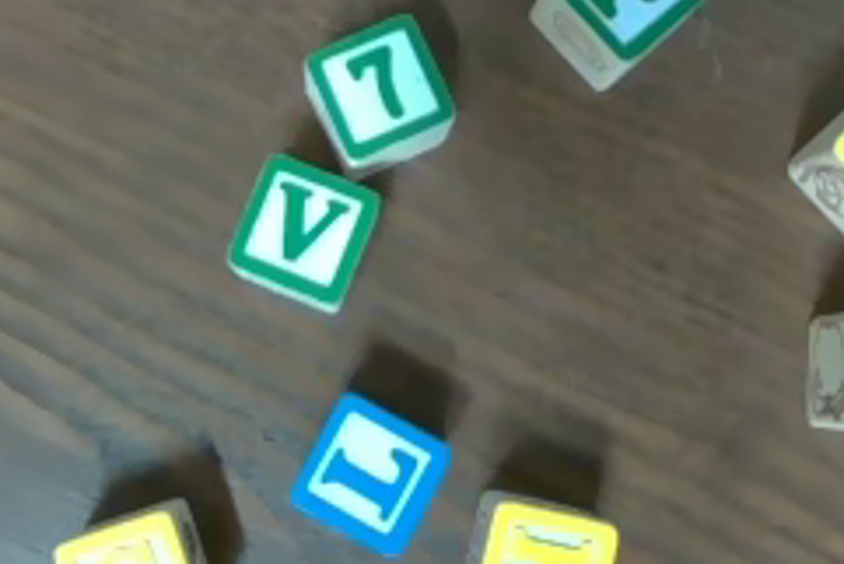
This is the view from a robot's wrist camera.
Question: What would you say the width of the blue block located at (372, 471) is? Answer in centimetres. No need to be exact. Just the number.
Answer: 3

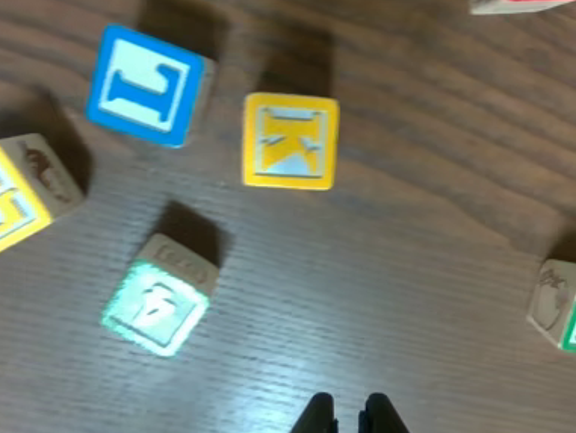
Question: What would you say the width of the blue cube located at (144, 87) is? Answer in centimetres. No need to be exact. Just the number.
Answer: 3

